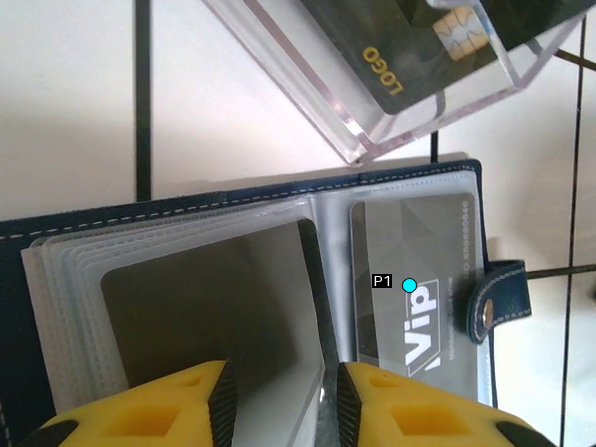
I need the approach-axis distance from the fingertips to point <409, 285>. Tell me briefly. 1.3 in along the approach axis.
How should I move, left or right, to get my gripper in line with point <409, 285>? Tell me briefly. I'd say right.
